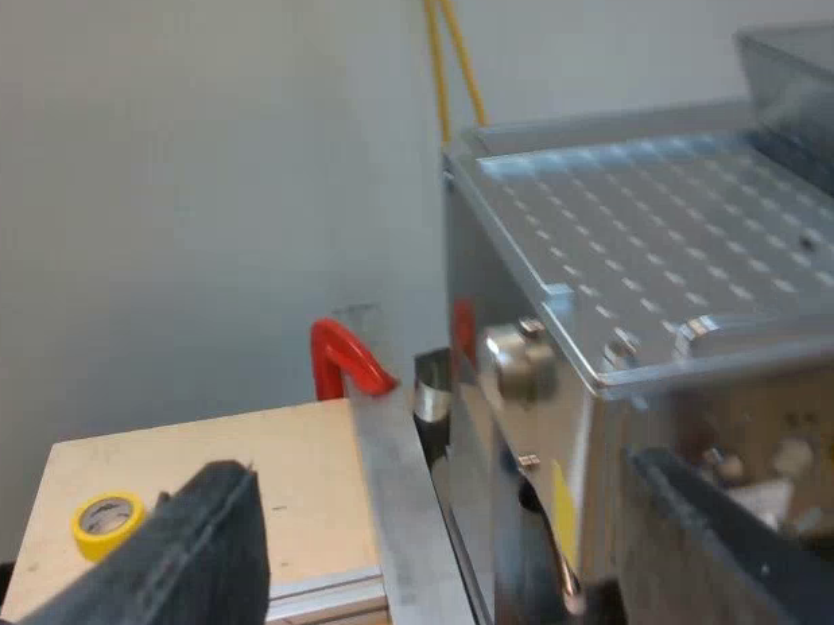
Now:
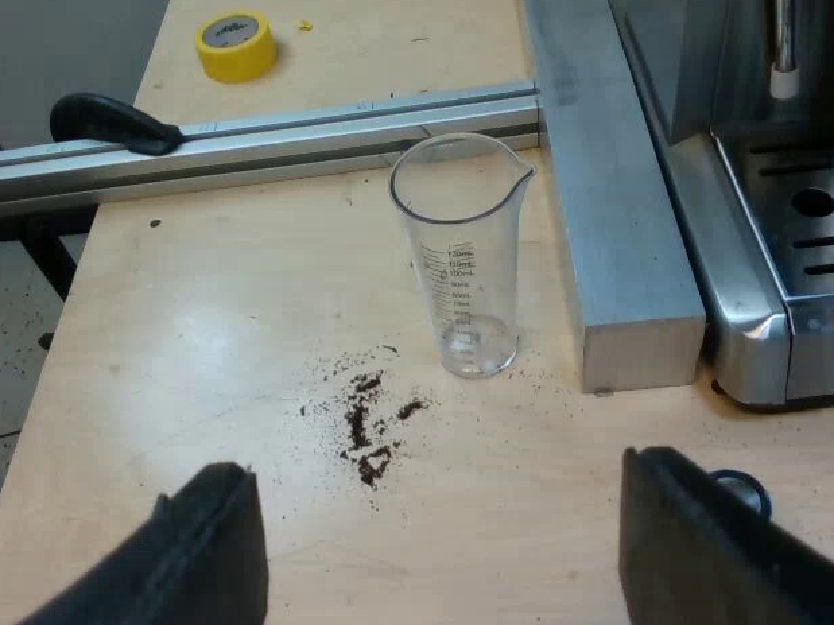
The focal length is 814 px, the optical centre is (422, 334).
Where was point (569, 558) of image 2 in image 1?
out of view
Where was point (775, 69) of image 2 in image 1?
[566, 592]
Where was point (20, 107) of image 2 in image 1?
out of view
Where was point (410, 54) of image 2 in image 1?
[271, 524]
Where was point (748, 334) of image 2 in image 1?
out of view
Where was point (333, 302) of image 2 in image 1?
out of view
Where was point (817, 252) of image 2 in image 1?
out of view
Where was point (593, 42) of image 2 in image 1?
[425, 537]
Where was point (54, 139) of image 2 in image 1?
out of view
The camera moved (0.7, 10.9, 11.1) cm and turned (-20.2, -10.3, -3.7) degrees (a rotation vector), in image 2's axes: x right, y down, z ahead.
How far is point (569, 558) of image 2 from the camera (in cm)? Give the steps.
Match in image 1: out of view, so can't triangulate
Depth by eye ≈ 34.1 cm
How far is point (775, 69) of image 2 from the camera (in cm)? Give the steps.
Match in image 1: (566, 592)
Lens distortion: small
Corrected for the turn = (566, 592) rotated by (20.2, 10.3, 3.7) degrees = (706, 315)
Parallax in y = 315 − 69 = 246 px
Pixels from centre = 315 − 334 = -19 px
Depth = (focal length × move down − pixels from centre × move ahead) / parallax = (814 × 10.9 − (-19) × 11.1) / 246 = (8872.6 − (-210.9)) / 246 = 9083.5 / 246 = 36.9 cm
